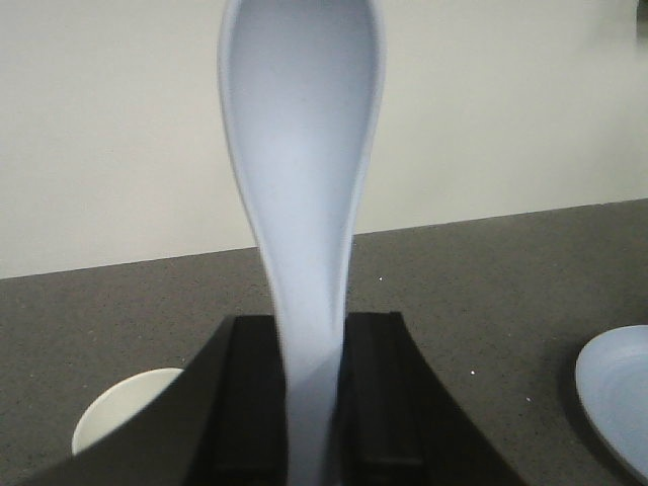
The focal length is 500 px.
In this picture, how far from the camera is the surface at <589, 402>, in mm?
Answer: 439
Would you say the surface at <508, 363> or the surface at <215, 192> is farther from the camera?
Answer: surface at <215, 192>
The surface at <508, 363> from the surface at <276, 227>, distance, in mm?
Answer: 489
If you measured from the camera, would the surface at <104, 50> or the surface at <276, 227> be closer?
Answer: surface at <276, 227>
